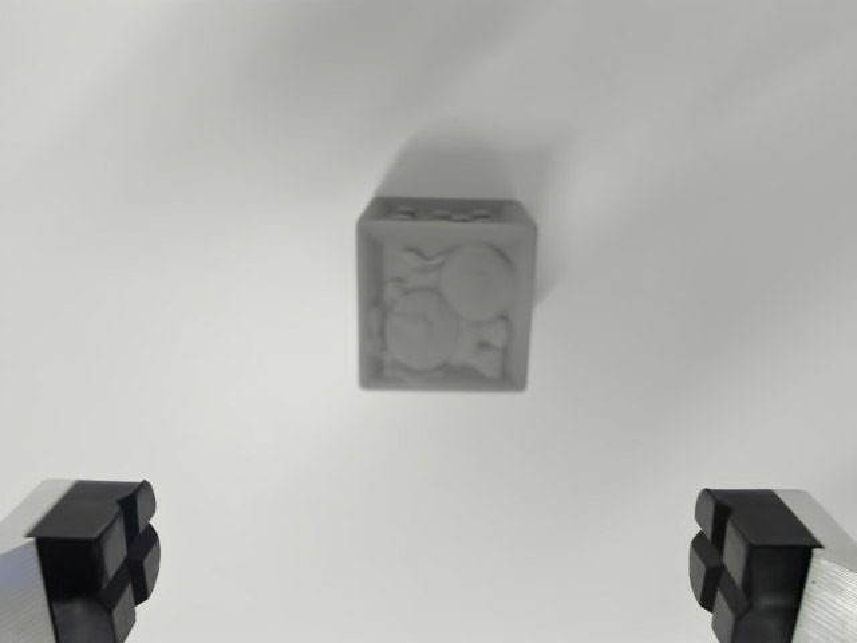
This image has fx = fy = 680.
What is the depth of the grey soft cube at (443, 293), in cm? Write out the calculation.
Physical size ~ 5.3 cm
Edge pixels: (359, 292), (532, 295)
Size in pixels = sqrt((532 - 359)**2 + (295 - 292)**2) = 173 px
Depth = focal length * physical size / size in pixels = 680 * 5.3 / 173 = 20.8 cm
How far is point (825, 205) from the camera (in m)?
0.245
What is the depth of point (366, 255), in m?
0.204
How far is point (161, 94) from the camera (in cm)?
23.6
